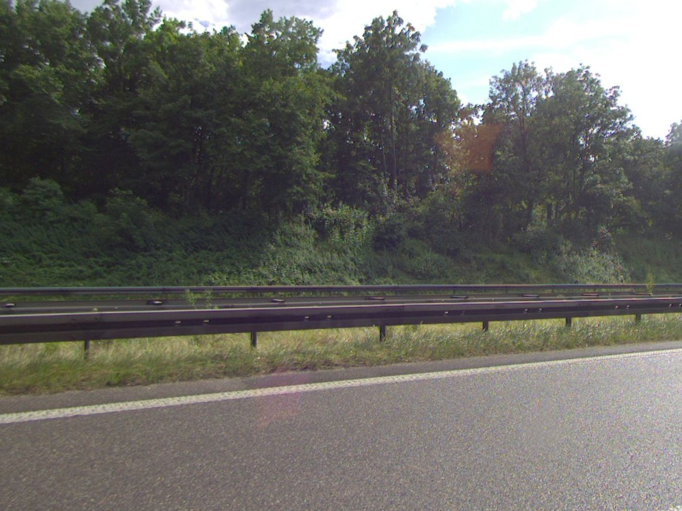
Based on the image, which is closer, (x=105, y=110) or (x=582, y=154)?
(x=105, y=110)

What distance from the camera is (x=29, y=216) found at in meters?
31.3

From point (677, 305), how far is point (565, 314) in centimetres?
306

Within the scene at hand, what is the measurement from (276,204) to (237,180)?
1331 cm

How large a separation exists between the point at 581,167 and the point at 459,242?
1708cm

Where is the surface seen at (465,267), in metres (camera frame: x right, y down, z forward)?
(8.63, 0.81, 38.82)

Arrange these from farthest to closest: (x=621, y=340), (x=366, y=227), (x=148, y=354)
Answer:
(x=366, y=227) → (x=621, y=340) → (x=148, y=354)

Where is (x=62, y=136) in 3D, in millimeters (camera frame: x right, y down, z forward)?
(-17383, -7249, 38099)

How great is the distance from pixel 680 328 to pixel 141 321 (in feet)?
31.8

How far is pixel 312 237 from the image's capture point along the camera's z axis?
3764cm

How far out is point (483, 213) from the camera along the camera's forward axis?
52.0m

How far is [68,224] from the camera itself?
31.4 metres

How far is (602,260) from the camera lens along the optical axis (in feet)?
151

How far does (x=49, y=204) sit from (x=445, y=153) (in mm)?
32624

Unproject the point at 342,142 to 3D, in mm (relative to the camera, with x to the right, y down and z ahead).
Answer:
(266, -10009, 52974)

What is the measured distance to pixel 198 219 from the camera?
114ft

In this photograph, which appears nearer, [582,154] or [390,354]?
[390,354]

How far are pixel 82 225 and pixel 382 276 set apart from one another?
16.7 m

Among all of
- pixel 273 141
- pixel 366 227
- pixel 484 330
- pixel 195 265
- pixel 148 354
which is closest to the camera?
pixel 148 354

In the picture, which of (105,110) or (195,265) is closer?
(195,265)

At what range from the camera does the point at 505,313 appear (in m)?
9.38

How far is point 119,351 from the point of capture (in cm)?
716

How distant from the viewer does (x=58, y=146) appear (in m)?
39.7
